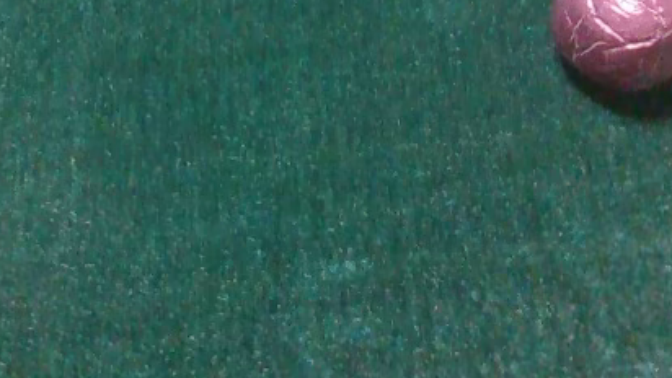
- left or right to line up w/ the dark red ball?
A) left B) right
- B
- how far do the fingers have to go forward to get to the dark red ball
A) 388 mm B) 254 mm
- B
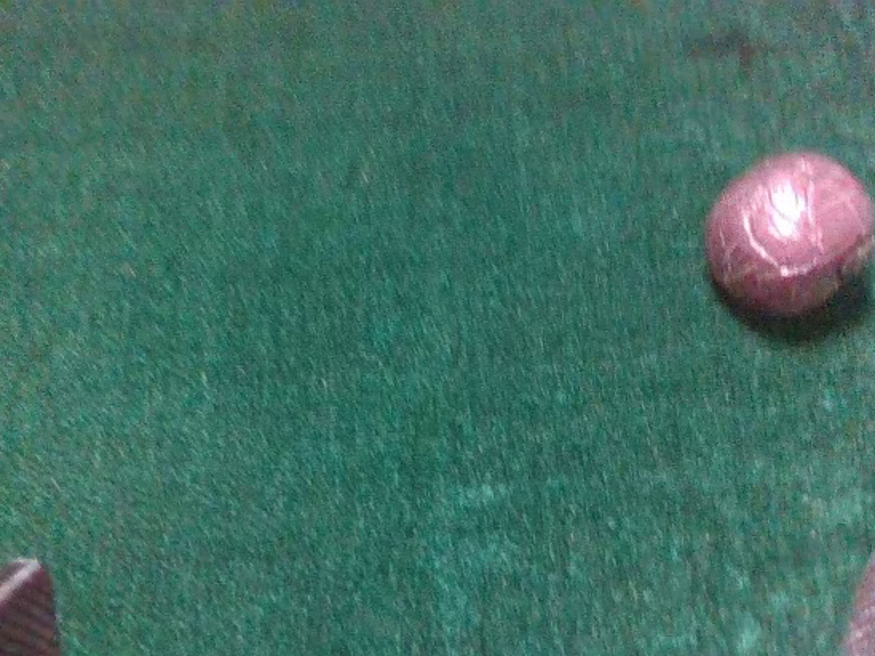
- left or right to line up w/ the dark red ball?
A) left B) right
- B
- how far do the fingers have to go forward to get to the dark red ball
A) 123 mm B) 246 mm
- B
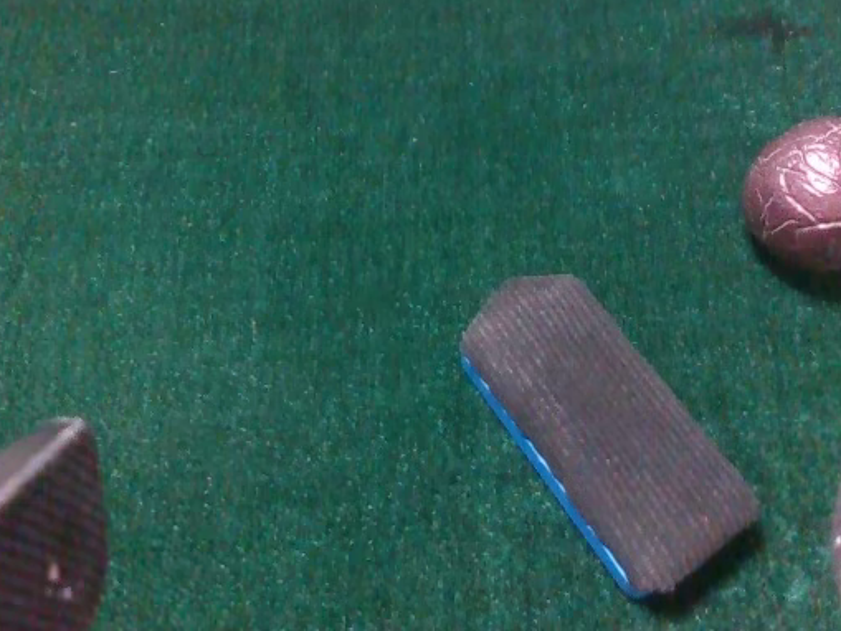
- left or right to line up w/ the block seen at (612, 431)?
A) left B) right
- B
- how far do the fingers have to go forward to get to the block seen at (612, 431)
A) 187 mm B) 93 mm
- A
